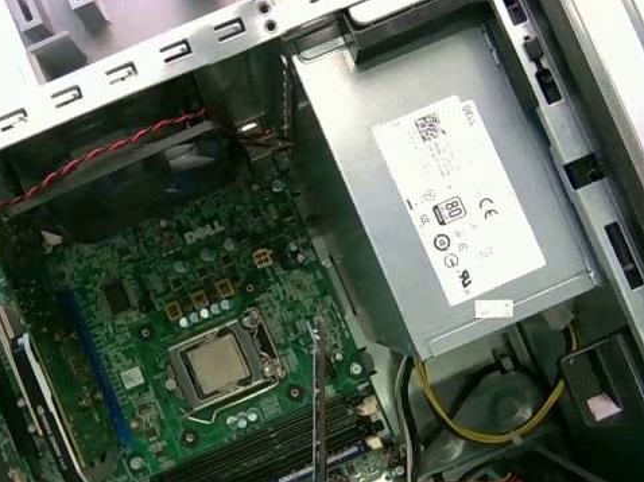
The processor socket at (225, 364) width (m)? approximately 0.047 m
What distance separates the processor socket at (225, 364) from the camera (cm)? approximately 34.7 cm
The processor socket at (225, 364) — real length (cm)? approximately 6.8 cm
